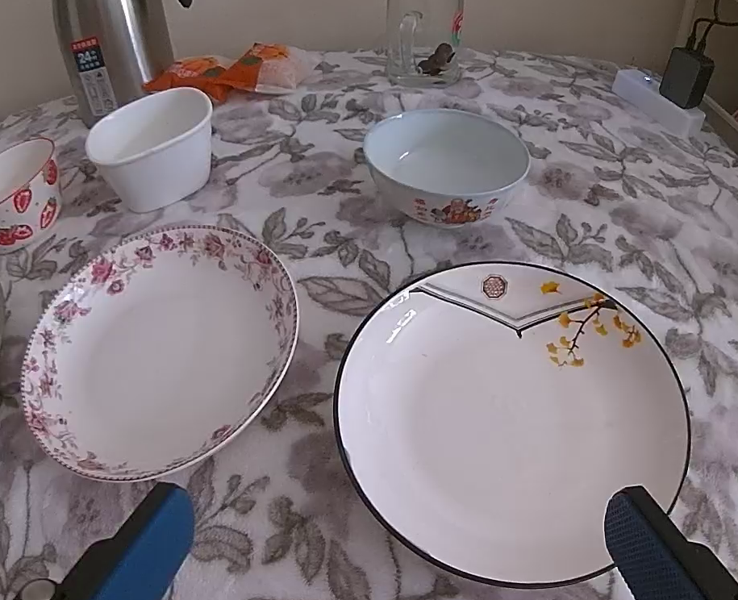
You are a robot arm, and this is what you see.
The z-distance from the camera to the pink-flowered plate at (161, 347) is 28.6 centimetres.
The distance of the pink-flowered plate at (161, 347) from point (212, 464) is about 8.7 centimetres.
The estimated depth of the pale blue bowl at (448, 169) from the camera is 36.2 centimetres.
